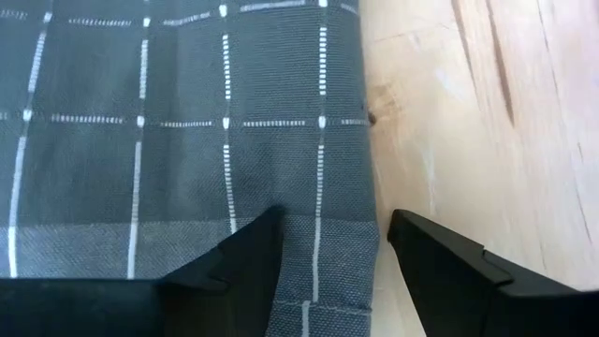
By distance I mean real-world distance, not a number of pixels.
Query: From pixel (x=374, y=81), how far is pixel (x=492, y=168)?
Result: The vector from pixel (x=374, y=81) to pixel (x=492, y=168) has a length of 4.8 centimeters.
Query: What is the depth value of pixel (x=52, y=33)?
Result: Pixel (x=52, y=33) lies at roughly 11.3 centimeters from the camera.
Query: What distance is pixel (x=44, y=168) from the camera at?
Result: The range from the camera to pixel (x=44, y=168) is 10.8 centimeters.
